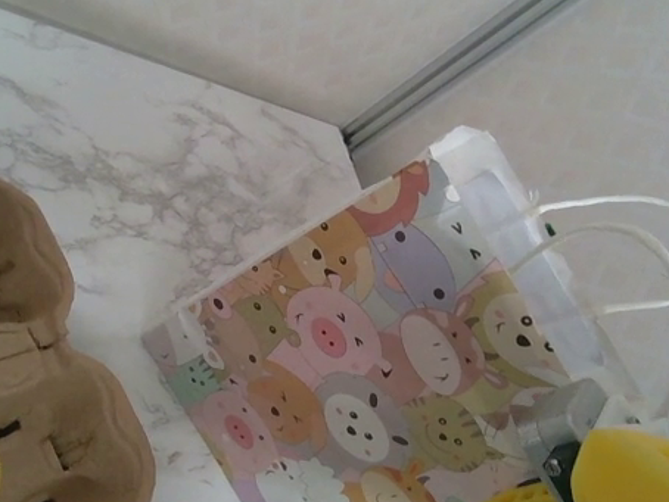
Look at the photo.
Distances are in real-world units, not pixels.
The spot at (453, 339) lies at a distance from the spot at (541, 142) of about 21 inches.
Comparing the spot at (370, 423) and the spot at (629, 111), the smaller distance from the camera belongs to the spot at (370, 423).
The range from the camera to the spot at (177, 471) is 16 inches.
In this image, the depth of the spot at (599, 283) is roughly 28 inches.
